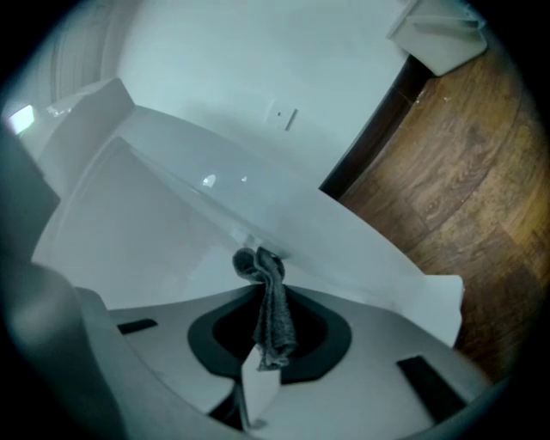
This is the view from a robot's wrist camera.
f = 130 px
1. how far away is the point at <369, 142> from the camera in this shot
(a) 35 cm
(b) 17 cm
a
2. The point at <191, 249> is it farther from camera than the point at <311, 161>?
(a) Yes
(b) No
b
3. Between the point at <362, 154> and the point at <369, 142>, what's the distance?
(a) 5 cm
(b) 14 cm
(c) 3 cm
(d) 8 cm
a
4. Camera distance of the point at <391, 222>?
(a) 21 cm
(b) 15 cm
(c) 31 cm
a
